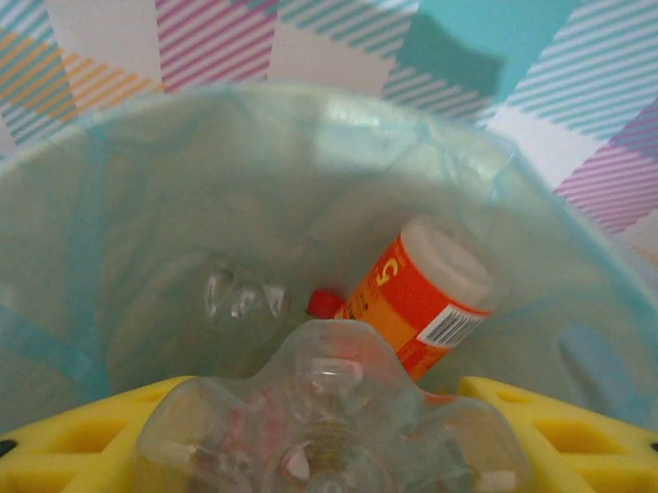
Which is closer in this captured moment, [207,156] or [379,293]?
[207,156]

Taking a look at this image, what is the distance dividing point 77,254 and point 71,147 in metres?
0.04

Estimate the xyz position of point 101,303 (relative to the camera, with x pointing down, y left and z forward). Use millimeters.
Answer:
(23, 92, 166)

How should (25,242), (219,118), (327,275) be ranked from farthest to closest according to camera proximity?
(327,275) → (219,118) → (25,242)

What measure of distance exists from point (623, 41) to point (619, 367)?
0.21 metres

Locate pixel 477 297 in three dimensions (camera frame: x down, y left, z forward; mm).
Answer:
(22, -70, 183)

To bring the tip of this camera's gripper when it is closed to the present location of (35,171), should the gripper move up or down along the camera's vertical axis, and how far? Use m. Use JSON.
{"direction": "up", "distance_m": 0.059}

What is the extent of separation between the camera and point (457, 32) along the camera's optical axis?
10.35 inches

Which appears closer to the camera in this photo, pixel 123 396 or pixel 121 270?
pixel 123 396

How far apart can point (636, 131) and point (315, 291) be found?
10.40 inches

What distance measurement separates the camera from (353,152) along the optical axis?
19.5 cm

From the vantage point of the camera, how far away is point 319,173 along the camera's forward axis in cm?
20.6

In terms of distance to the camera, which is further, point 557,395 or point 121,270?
point 557,395

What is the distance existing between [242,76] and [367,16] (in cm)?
11.0

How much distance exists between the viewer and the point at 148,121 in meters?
0.14

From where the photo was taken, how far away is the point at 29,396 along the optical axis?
0.464ft

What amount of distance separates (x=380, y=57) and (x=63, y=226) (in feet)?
0.78

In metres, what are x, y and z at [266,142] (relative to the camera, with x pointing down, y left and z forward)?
(-0.048, 0.026, 0.182)

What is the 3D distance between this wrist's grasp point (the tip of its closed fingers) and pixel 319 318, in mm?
193

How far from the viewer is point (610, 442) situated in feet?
0.21

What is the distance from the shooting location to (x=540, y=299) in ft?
0.63

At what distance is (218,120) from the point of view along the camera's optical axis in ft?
0.53

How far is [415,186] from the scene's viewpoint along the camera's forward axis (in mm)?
205

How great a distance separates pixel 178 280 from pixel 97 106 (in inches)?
10.31

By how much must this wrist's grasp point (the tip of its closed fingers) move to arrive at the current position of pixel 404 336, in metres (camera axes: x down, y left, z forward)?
(0.007, -0.037, 0.098)

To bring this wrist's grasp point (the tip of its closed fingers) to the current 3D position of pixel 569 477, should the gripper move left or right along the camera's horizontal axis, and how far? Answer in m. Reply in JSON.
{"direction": "right", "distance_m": 0.032}

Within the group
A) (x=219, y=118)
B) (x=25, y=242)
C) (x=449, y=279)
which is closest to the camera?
(x=25, y=242)
